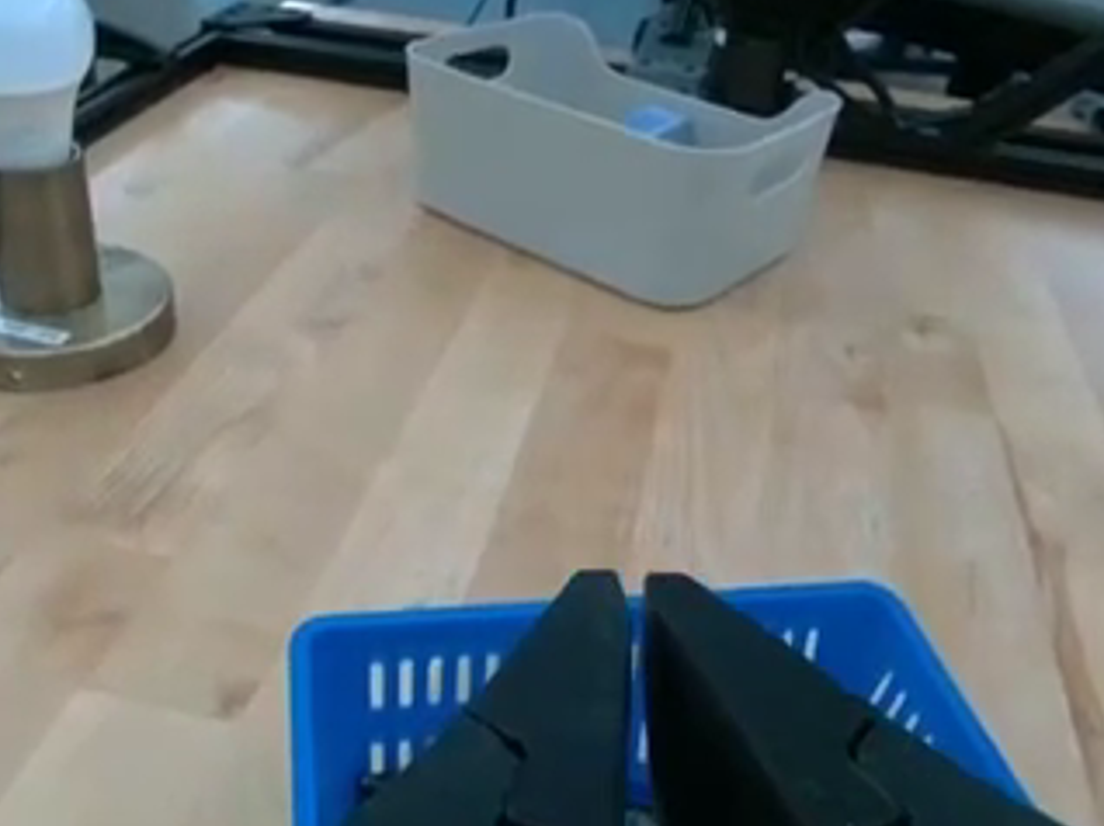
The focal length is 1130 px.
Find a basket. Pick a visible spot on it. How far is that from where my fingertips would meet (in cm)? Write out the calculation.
Where the fingertips would meet: at (626, 612), depth ≈ 11.0 cm
Basket: at (633, 182), depth ≈ 51.0 cm
Ahead = object depth - fingertip depth = 51.0 - 11.0 = 40.0 cm
Right of the fingertips ≈ 4.0 cm
Down from the fingertips ≈ -12.5 cm
Total distance = sqrt(ahead^2 + right^2 + down^2) = sqrt(40.0^2 + 4.0^2 + (-12.5)^2) = 42.1 cm
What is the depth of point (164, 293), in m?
0.477
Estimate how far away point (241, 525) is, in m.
0.380
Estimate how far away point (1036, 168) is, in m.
0.727
